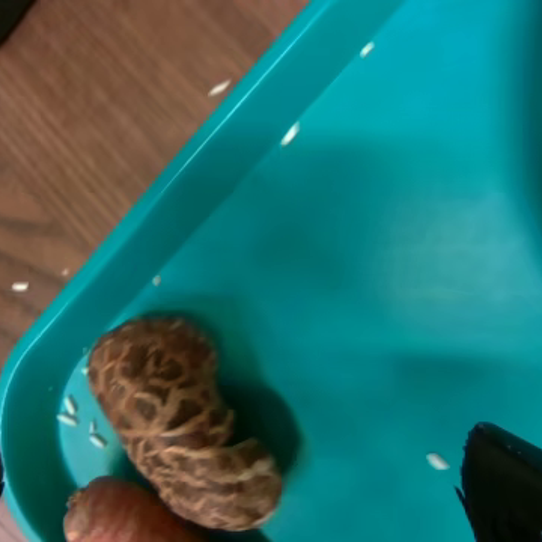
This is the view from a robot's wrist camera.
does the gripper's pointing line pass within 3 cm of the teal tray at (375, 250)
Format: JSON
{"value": false}
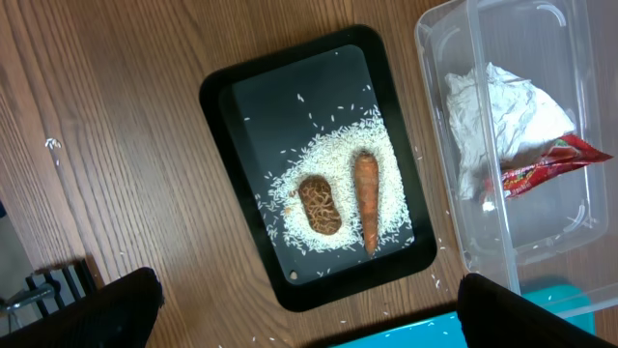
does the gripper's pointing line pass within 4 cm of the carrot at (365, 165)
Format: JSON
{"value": false}
